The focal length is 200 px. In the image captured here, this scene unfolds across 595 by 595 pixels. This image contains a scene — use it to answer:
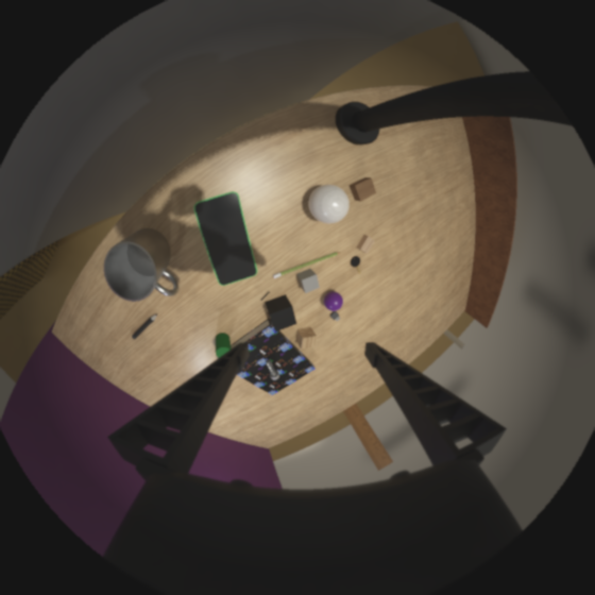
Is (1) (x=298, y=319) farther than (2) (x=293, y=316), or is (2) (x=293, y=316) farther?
(1) (x=298, y=319)

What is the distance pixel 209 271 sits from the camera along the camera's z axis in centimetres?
32.9

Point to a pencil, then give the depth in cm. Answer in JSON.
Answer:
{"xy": [305, 265], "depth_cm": 38.0}

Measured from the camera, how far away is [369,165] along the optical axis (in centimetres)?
31.9

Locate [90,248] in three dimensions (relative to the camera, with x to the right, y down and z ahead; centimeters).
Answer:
(-136.5, -32.6, 80.0)

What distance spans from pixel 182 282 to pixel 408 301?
0.612m

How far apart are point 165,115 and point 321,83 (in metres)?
0.791

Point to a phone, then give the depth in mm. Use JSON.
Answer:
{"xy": [226, 237], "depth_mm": 303}

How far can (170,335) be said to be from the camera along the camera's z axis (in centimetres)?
35.9

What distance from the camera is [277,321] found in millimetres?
376

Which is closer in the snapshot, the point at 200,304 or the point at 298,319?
the point at 200,304

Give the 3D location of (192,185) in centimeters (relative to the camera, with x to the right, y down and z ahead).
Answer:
(-16.1, -17.2, 24.8)

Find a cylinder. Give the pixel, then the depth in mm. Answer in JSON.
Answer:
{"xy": [222, 343], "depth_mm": 371}

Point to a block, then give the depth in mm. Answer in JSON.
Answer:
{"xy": [281, 312], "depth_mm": 368}

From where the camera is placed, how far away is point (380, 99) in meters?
0.242

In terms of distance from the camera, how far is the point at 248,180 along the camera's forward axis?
274mm

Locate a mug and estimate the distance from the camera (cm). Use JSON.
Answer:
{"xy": [137, 268], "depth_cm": 27.0}

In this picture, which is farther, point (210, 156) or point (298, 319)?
point (298, 319)

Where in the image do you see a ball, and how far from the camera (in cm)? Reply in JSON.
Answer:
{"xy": [328, 203], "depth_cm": 27.5}

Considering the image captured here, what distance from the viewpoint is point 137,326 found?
0.321 m

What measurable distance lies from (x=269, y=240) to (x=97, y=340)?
0.457m

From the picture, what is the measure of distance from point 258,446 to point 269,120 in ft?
3.820

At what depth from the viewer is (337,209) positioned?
0.923 feet
